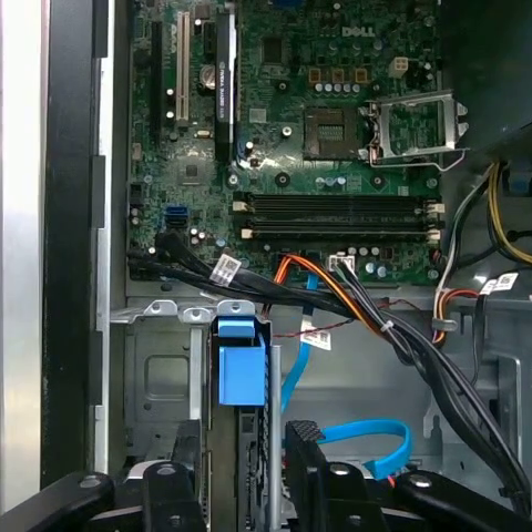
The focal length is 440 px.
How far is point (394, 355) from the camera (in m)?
0.359
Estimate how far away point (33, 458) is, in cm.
35.5
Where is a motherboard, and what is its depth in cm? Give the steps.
Location: (257, 150)
Opposite edges: (132, 135), (442, 142)
Span in the image = √((442 − 132)² + (142 − 135)²) = 310 px
Real span ≈ 24.1 cm
Distance from the camera = focal length × real span / span in the image = 440 × 24.1 / 310 = 34.2 cm
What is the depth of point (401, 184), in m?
0.345
